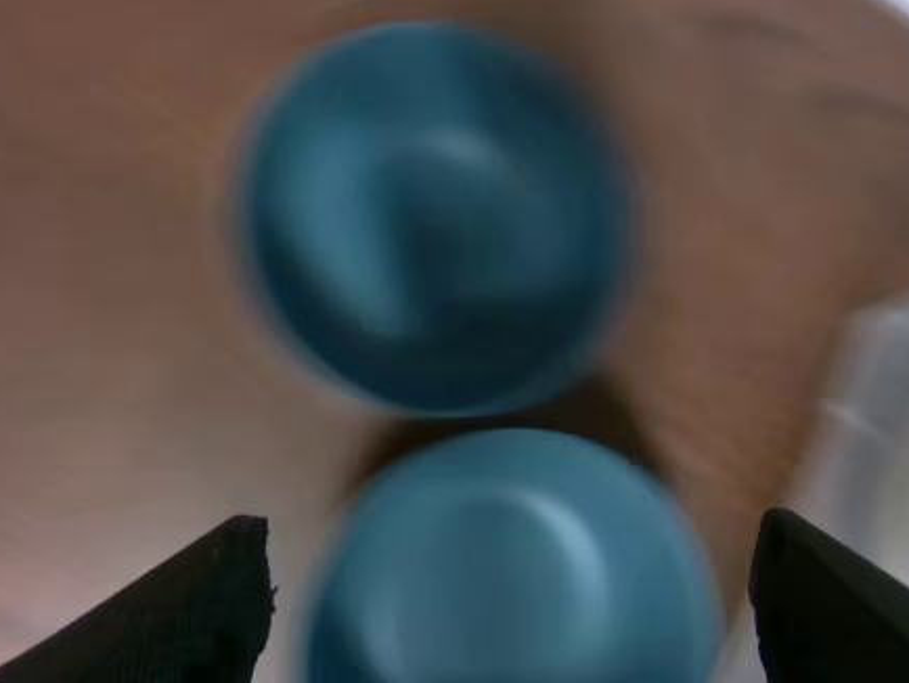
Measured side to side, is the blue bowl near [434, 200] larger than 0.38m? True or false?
False
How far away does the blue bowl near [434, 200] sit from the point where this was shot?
34.4cm
